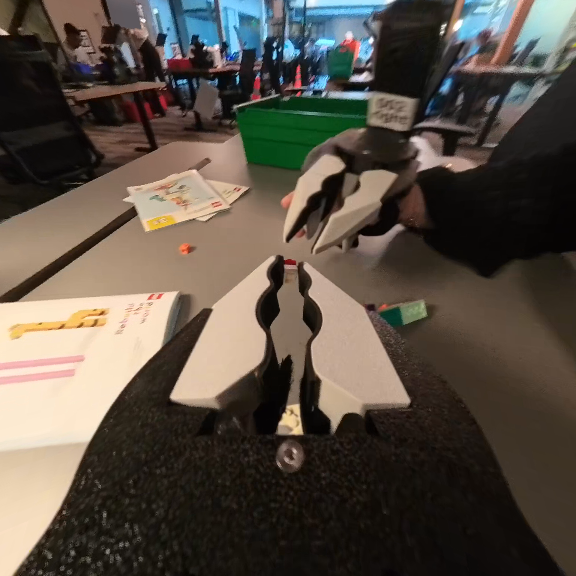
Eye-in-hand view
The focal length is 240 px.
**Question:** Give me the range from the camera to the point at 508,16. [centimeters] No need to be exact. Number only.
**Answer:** 414

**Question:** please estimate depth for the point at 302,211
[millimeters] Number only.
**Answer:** 171

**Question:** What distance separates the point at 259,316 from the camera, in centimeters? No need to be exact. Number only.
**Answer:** 9

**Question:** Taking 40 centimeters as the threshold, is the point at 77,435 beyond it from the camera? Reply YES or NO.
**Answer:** NO

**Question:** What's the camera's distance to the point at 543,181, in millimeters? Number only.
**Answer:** 251

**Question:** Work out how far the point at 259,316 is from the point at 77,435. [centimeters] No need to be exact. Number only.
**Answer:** 16

